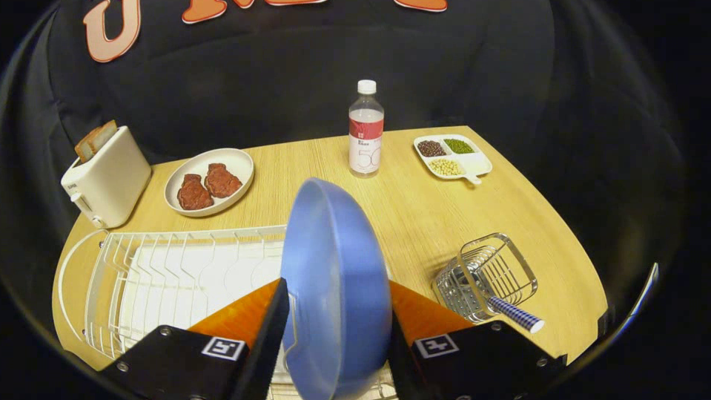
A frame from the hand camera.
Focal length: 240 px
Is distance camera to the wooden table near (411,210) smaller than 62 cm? Yes.
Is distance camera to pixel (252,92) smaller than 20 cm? No.
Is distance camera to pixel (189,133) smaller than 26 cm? No.
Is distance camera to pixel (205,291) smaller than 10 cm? No.
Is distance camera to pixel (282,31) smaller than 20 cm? No.
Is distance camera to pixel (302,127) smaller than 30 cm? No.
